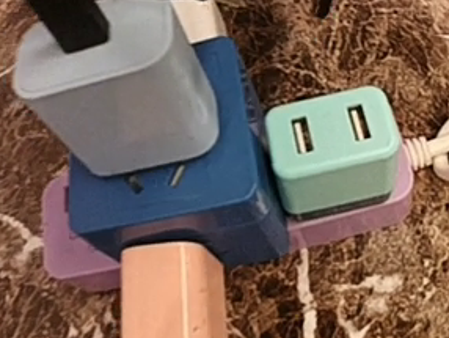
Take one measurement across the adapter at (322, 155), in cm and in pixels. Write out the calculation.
Real size ≈ 3.9 cm
Edge pixels: (274, 167), (399, 137)
Apparent size = √((399 - 274)² + (167 - 137)²) = 129 px
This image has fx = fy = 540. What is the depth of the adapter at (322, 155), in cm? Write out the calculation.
Depth = focal length × real size / apparent size = 540 × 3.9 / 129 = 16.3 cm
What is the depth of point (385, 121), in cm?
15.7
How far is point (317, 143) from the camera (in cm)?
16.0
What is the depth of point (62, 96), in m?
0.13
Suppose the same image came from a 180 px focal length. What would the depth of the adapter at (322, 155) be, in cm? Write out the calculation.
Depth = focal length × real size / apparent size = 180 × 3.9 / 129 = 5.4 cm
